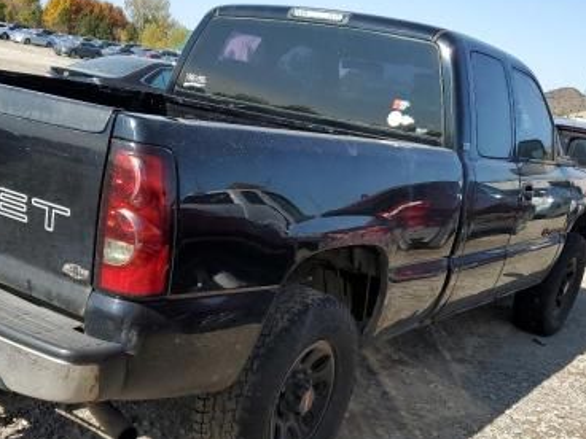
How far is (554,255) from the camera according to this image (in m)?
5.78

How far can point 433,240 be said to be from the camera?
3686 mm

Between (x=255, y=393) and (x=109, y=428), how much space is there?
0.55 m

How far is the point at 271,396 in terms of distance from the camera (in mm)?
2777

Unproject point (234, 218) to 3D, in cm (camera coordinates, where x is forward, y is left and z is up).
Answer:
(238, 18, 0)

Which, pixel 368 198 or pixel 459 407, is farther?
pixel 459 407

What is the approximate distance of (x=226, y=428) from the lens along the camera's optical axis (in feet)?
8.91

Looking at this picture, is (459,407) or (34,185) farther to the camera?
(459,407)

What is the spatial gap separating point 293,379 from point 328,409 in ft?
0.99

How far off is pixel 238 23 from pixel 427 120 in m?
1.38

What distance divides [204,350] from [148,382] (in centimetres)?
21

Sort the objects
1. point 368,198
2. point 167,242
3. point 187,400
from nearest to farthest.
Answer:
point 167,242
point 368,198
point 187,400

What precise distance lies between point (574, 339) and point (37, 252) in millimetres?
5274

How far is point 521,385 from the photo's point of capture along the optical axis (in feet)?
16.7

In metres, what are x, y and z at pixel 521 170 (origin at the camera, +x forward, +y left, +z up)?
(4.70, -1.35, 0.28)

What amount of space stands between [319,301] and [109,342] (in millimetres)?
1012

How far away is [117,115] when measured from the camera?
2157mm

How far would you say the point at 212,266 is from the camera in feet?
7.69

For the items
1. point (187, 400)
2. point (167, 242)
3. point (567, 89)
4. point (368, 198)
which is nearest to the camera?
point (167, 242)

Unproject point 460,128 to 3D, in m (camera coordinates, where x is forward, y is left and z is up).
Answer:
(3.94, -0.83, 0.46)

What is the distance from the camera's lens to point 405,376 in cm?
479

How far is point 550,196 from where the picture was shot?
206 inches

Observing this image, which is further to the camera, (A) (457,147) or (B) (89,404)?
(A) (457,147)
